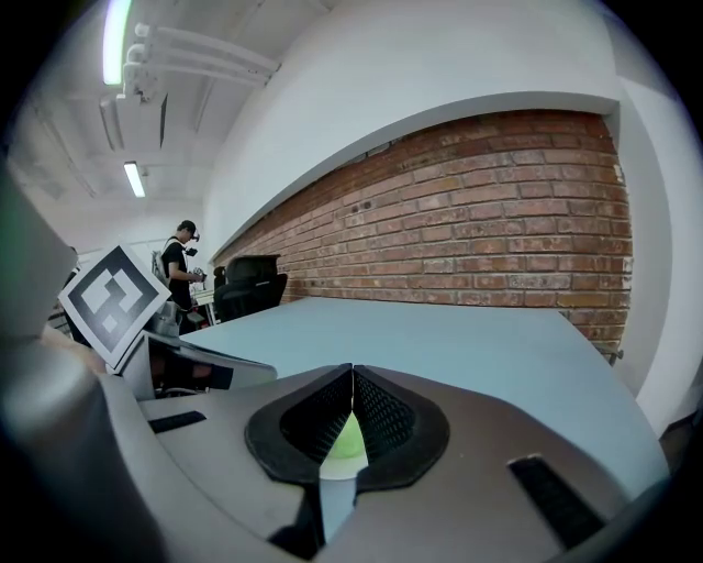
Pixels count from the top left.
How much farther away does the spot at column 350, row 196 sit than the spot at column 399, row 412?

0.668 m

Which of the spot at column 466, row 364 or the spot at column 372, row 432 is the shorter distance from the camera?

the spot at column 372, row 432

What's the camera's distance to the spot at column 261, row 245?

1.402 m

